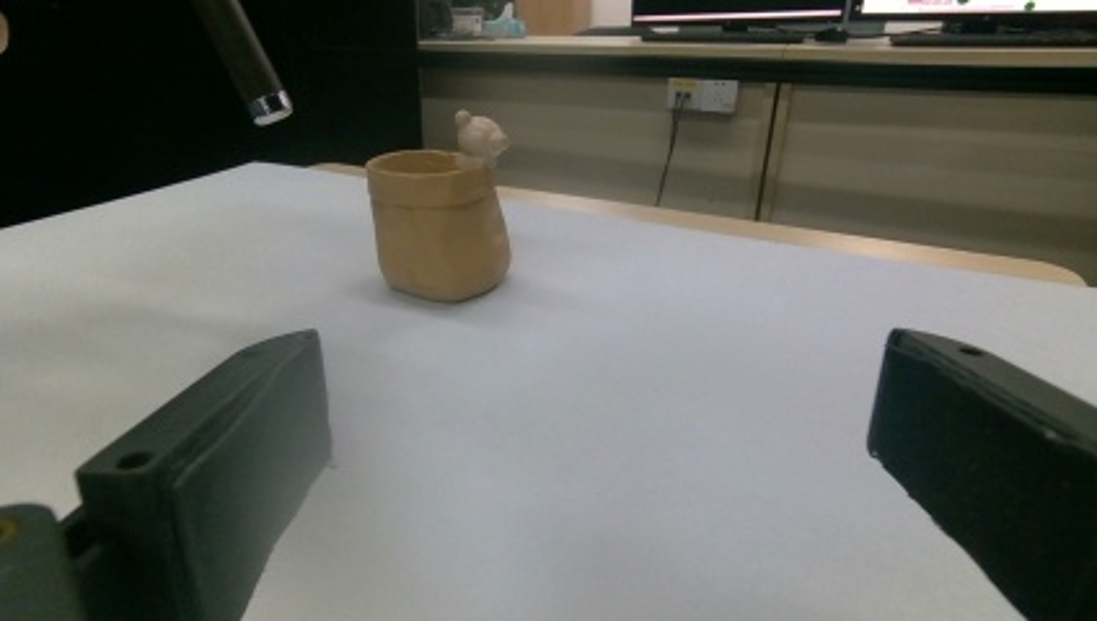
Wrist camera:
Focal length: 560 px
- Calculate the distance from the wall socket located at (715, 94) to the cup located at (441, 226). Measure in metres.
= 1.24
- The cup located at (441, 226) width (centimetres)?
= 7
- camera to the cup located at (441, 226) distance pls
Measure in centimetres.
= 32
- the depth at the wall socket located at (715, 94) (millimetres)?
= 1367
